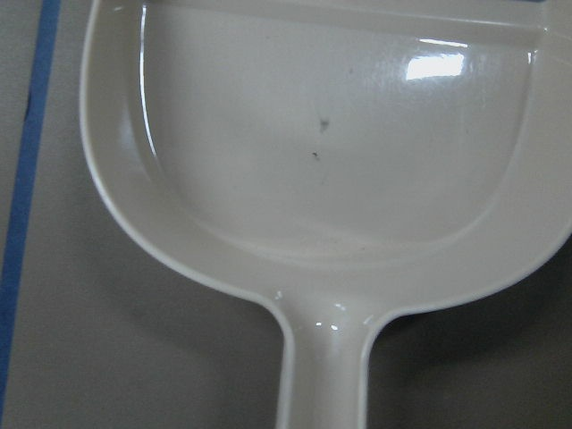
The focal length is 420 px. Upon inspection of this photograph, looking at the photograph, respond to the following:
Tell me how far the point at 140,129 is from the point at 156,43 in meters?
0.046

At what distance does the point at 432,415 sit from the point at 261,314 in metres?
0.097

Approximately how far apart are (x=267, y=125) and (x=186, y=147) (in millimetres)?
43

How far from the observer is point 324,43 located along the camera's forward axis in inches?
8.60

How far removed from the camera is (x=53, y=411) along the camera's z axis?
0.655ft

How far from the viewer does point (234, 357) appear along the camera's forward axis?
8.07 inches

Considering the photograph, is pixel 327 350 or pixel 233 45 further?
pixel 233 45

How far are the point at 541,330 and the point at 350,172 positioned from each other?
0.126 meters

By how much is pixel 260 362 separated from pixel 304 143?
0.368 ft

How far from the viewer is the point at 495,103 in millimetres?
219

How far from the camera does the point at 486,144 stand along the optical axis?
0.217 metres

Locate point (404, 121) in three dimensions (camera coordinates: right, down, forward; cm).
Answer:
(6.2, -5.0, 21.7)

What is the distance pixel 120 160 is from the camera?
201 millimetres

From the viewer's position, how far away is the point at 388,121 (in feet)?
0.711

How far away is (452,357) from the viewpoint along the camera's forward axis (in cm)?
20.7

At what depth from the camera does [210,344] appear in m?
0.205

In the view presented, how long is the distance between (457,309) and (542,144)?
9.5 cm

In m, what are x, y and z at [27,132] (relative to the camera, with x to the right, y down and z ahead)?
(-0.132, -0.043, 0.211)

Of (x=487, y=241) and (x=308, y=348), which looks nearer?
(x=308, y=348)

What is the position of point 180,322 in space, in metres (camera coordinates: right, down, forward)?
(-0.053, 0.052, 0.206)

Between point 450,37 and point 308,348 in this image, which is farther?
point 450,37
